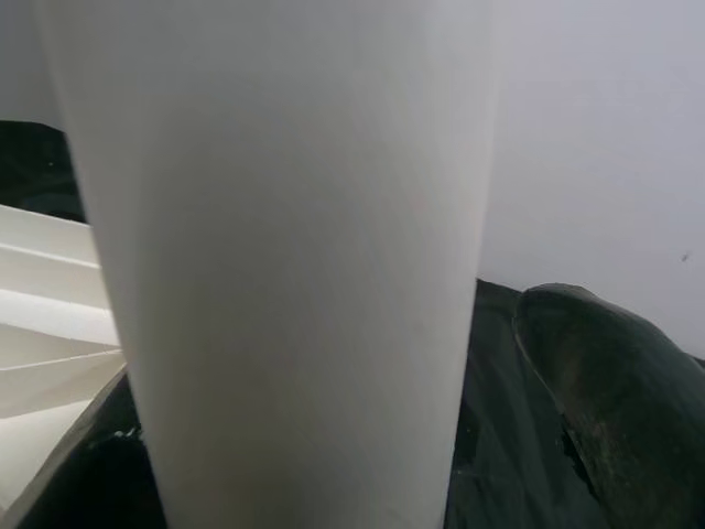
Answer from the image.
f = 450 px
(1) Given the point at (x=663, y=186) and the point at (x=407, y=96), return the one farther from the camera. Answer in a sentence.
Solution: The point at (x=663, y=186) is farther.
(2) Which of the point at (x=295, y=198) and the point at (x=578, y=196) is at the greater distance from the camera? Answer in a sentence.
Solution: The point at (x=578, y=196) is the farther one.
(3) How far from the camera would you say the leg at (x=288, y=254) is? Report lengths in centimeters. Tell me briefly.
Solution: Depth: 5.5 cm.
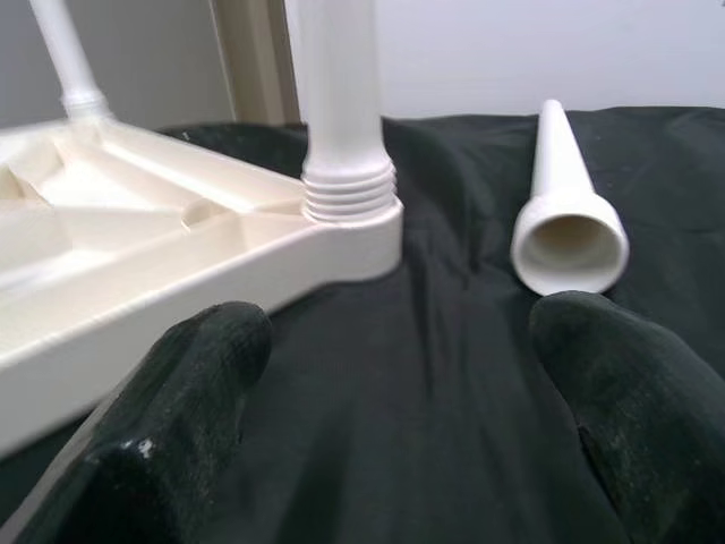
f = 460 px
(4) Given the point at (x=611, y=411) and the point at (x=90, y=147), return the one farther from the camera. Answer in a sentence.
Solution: The point at (x=90, y=147) is farther.
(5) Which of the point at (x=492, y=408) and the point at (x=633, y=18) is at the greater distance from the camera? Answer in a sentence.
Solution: The point at (x=633, y=18) is the farther one.
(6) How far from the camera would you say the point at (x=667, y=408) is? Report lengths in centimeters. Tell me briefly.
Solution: Depth: 6.2 cm.
